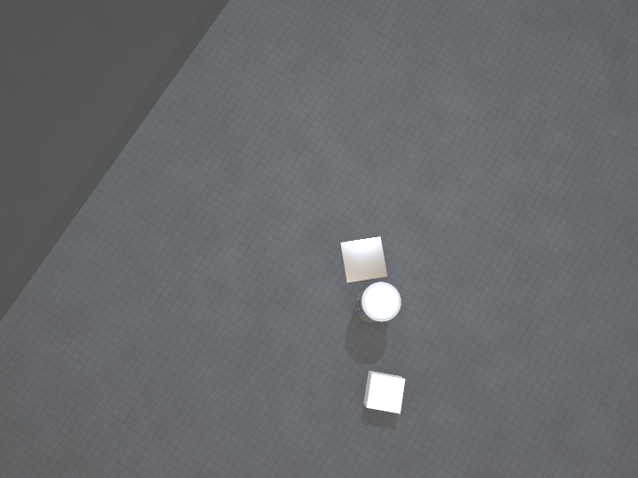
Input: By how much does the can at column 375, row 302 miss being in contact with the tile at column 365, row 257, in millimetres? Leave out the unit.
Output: 14
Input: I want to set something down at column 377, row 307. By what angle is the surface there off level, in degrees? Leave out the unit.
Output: 0
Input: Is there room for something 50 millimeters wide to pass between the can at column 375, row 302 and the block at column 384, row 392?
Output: yes
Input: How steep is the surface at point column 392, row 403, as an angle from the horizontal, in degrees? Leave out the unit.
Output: 0
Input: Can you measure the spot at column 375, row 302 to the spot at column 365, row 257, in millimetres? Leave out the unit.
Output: 151
